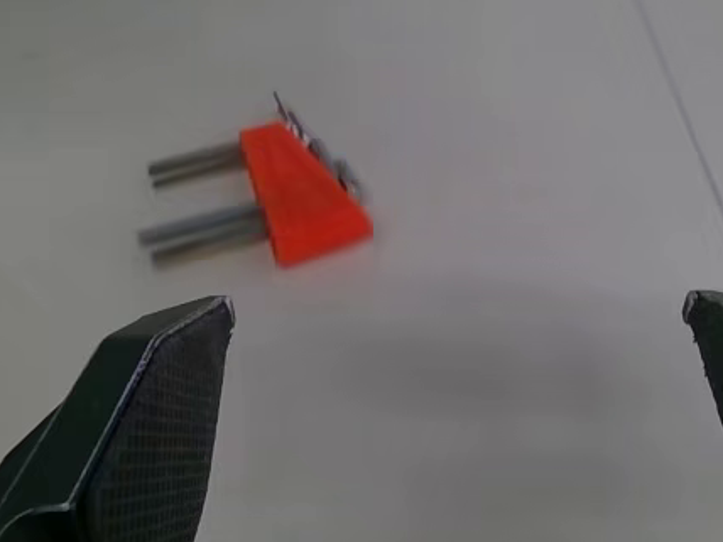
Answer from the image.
The spot at pixel (639, 4) or the holder at (304, 196): which one is farther away from the camera?
A: the spot at pixel (639, 4)
B: the holder at (304, 196)
A
Determine whether the spot at pixel (717, 325) or the spot at pixel (108, 529) is closer to the camera.
A: the spot at pixel (717, 325)
B: the spot at pixel (108, 529)
B
What is the distance between the camera and the spot at pixel (201, 328)?
A: 5.2cm
B: 8.8cm
B
Check whether the distance from the camera to the spot at pixel (90, 368) is below 3.3cm.
A: Yes
B: No
B
